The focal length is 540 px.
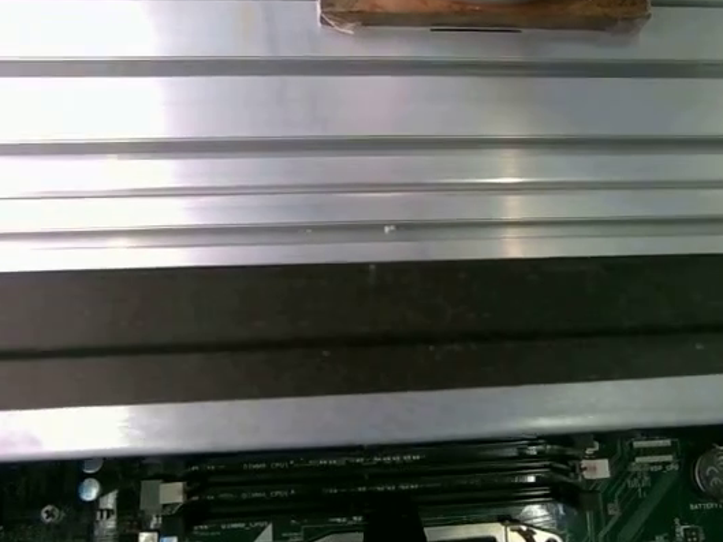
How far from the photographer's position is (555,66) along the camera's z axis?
0.851 feet

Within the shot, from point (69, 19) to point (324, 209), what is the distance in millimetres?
143

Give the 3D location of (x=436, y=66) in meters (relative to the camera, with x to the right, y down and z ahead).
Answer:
(0.035, -0.096, 0.255)

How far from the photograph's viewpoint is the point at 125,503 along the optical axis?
0.609 feet

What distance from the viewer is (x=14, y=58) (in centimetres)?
24.1

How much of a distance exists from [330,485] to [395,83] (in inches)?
6.96

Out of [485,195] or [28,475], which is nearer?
[28,475]

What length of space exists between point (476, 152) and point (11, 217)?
20.6 cm

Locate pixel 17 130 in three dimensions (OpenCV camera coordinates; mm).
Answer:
(-149, -61, 236)

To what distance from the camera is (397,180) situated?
0.248 meters

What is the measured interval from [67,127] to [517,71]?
205 mm

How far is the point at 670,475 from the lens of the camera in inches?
7.83

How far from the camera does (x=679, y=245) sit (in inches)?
10.03

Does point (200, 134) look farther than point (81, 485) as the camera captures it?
Yes

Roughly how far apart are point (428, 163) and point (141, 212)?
5.08 inches

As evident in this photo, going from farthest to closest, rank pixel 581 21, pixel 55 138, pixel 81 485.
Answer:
pixel 581 21 → pixel 55 138 → pixel 81 485

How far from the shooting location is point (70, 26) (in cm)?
24.6

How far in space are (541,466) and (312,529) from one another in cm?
8.5

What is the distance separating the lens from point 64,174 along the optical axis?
0.236 metres

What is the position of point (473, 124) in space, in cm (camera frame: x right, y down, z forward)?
(5.2, -6.8, 25.3)

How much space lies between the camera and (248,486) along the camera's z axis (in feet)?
0.615

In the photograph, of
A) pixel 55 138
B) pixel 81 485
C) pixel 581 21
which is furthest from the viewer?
pixel 581 21

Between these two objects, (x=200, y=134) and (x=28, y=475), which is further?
(x=200, y=134)
